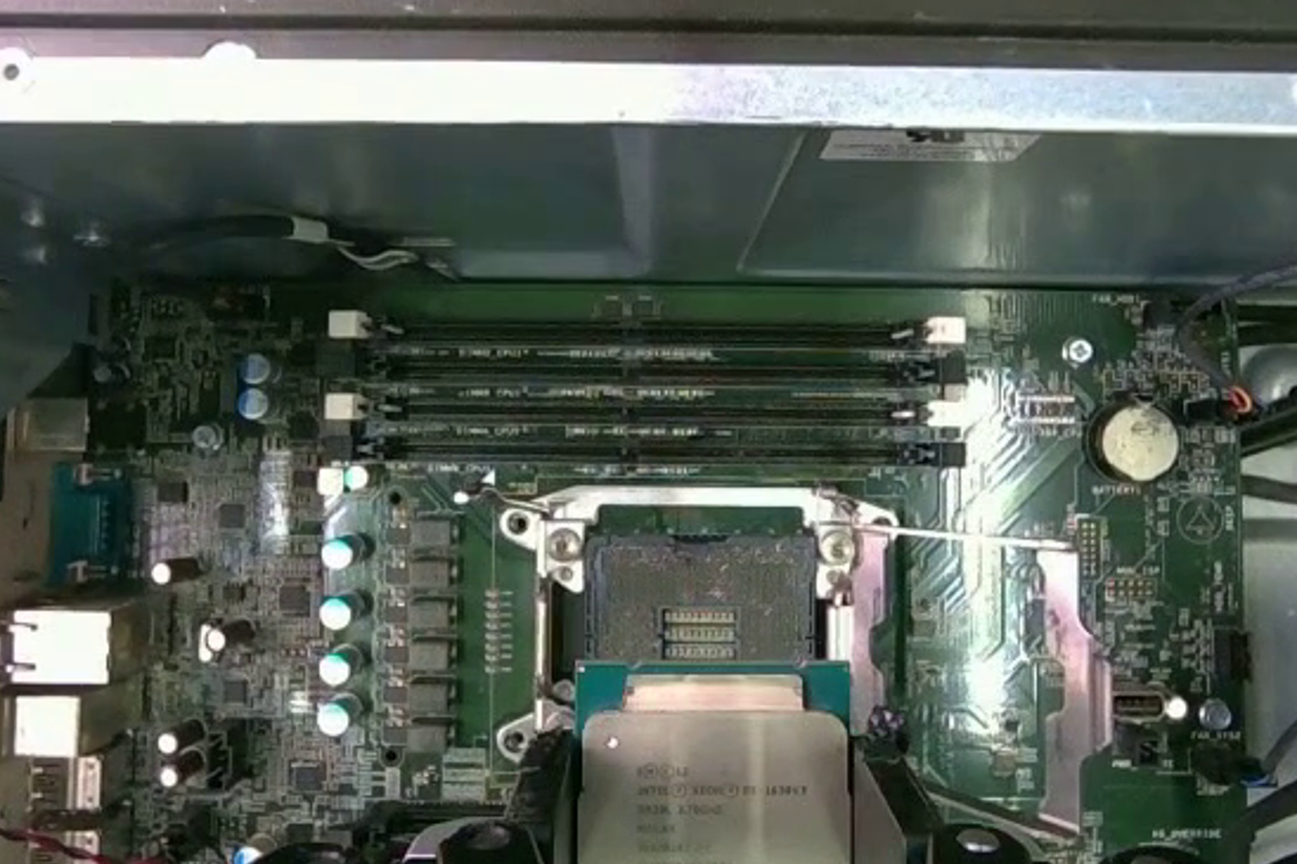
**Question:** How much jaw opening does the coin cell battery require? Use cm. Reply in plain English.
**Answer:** A gripper closing on the coin cell battery needs an opening of about 2 cm.

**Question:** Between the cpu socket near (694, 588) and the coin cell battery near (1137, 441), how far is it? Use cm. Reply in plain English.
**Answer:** Straight-line distance, the coin cell battery to the cpu socket: 12 cm.

